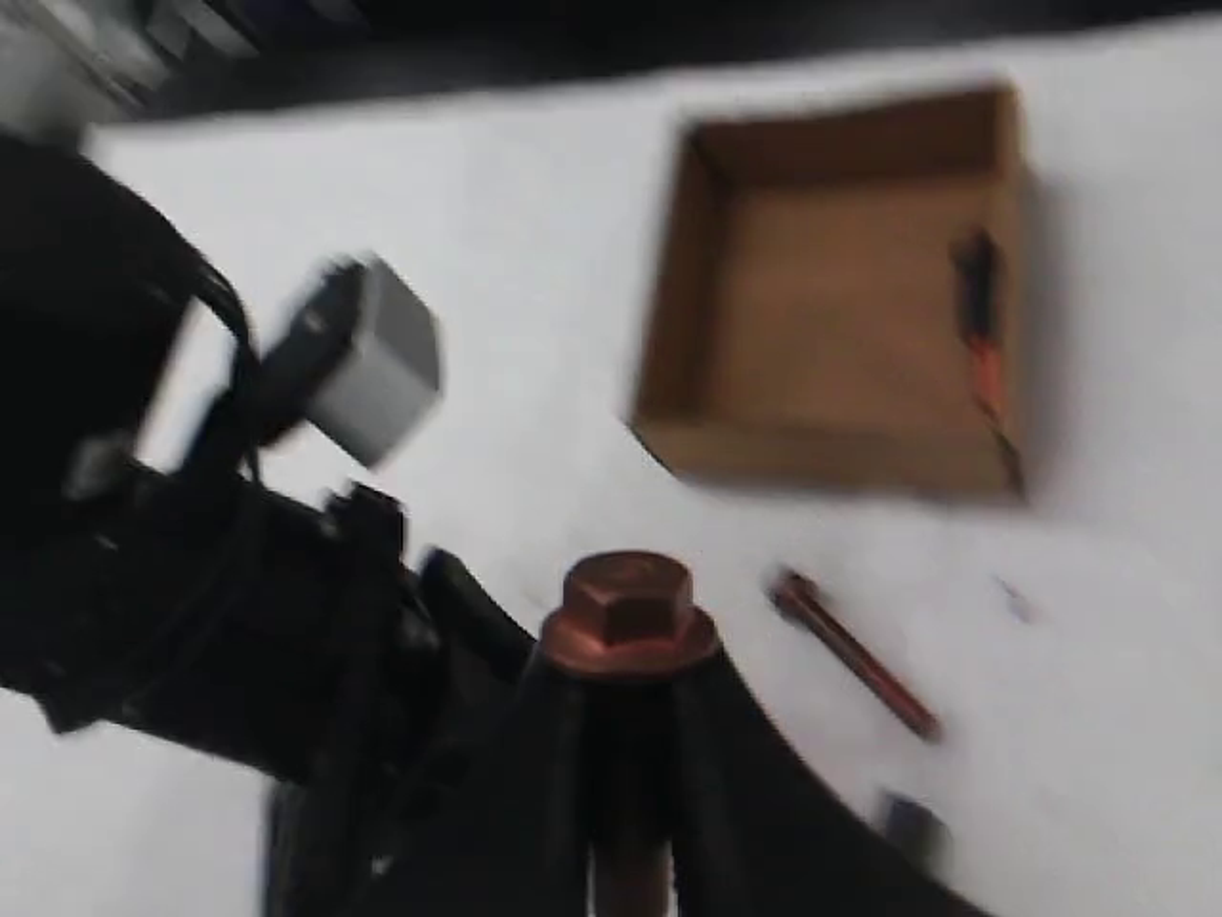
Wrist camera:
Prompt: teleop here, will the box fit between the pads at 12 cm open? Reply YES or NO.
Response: NO

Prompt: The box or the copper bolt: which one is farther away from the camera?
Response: the box

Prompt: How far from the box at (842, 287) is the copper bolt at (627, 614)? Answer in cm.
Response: My estimate is 36.9 cm.

